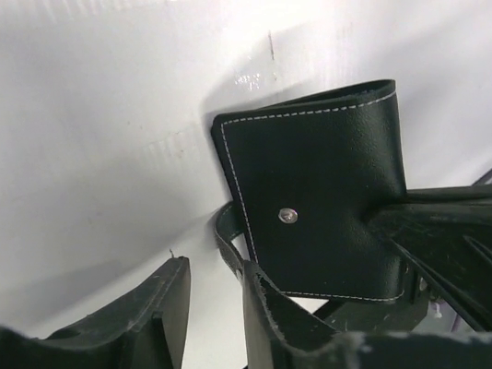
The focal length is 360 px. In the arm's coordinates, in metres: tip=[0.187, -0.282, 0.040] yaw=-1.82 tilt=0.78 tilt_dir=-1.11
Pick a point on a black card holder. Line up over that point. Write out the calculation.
Black card holder: pixel (317, 159)
Going straight down, the gripper lands at: (177, 237)
Offset right in the image ≈ 0.044 m
Offset up in the image ≈ 0.040 m
Image right, in the arm's axes = (cos(yaw), sin(yaw)) = (cos(-1.82), sin(-1.82)) = (-0.247, -0.969)
Image up, in the arm's axes = (-sin(yaw), cos(yaw)) = (0.969, -0.247)
Move = offset right × image right + offset up × image up = 0.044 × (-0.247, -0.969) + 0.040 × (0.969, -0.247) = (0.028, -0.053) m
New position = tip + move = (0.187, -0.282) + (0.028, -0.053) = (0.215, -0.335) m
Distance to move = √(0.028² + (-0.053)²) = 0.060 m
Lined up to begin with (within 0.02 m)? 0.060 ≥ 0.02, so no
